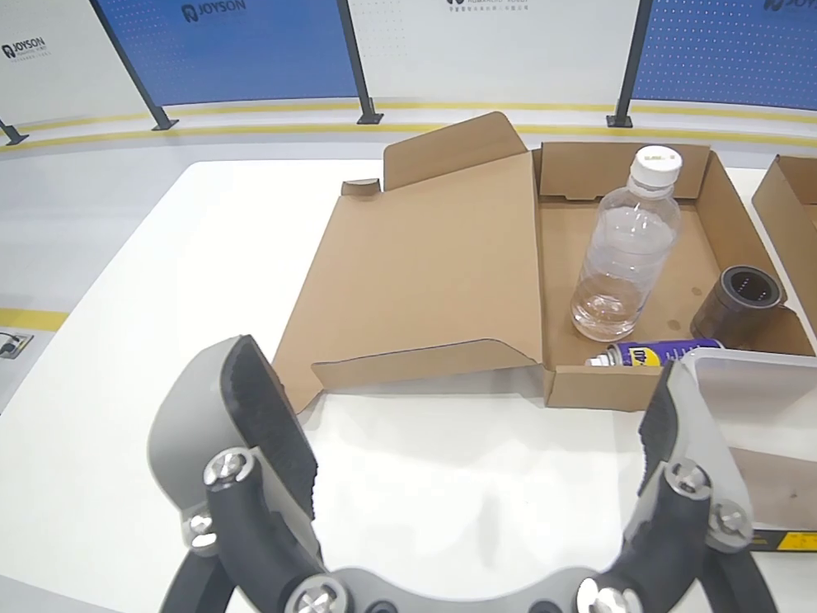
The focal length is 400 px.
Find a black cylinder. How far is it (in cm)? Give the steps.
Position in the image: (739, 304)
Opposite edges: (710, 291), (763, 325)
Size in the image = √((763 − 710)² + (325 − 291)²) = 63 px
True size ≈ 5.2 cm
Distance = focal length × true size / size in the image = 400 × 5.2 / 63 = 33.0 cm
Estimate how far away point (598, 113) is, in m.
2.203
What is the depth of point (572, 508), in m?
0.309
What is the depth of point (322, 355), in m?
0.388
